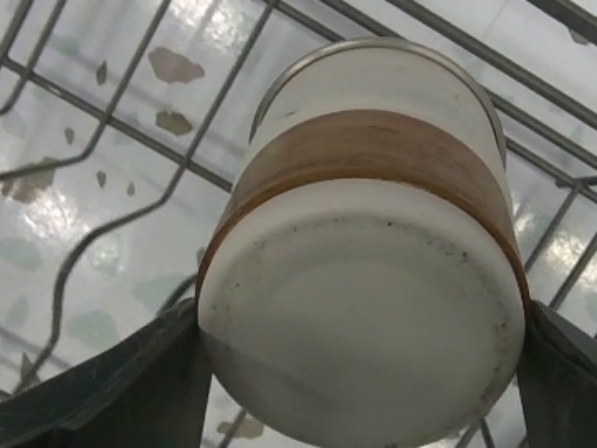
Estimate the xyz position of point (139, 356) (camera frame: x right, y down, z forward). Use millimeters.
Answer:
(-25, 21, 106)

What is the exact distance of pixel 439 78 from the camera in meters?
0.155

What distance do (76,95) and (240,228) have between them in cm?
16.2

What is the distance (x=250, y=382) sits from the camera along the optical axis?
128 mm

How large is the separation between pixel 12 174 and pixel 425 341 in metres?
0.199

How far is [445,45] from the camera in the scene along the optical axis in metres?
0.235

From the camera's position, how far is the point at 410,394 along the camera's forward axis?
12.2cm

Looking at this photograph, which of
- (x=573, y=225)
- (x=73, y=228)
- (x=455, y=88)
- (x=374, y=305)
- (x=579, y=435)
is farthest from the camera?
(x=73, y=228)

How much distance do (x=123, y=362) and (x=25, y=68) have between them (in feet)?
0.604

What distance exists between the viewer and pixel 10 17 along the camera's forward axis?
0.251 metres

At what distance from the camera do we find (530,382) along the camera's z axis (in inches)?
4.67

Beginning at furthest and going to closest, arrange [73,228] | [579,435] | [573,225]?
[73,228] > [573,225] > [579,435]

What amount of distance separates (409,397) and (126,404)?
5.6 cm

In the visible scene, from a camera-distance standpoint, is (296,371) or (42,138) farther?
(42,138)

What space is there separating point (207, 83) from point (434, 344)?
0.160 m

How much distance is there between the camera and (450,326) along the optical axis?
11.4 cm

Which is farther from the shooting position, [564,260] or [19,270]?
[19,270]

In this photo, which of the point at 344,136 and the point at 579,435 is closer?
the point at 579,435

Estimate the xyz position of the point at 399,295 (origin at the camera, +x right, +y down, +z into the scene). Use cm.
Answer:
(1.8, 1.2, 11.3)

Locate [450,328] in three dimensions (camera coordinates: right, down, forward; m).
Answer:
(0.027, 0.019, 0.114)

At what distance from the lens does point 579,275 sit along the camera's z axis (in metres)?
0.240

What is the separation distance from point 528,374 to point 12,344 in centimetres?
22.0

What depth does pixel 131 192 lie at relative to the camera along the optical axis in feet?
0.841
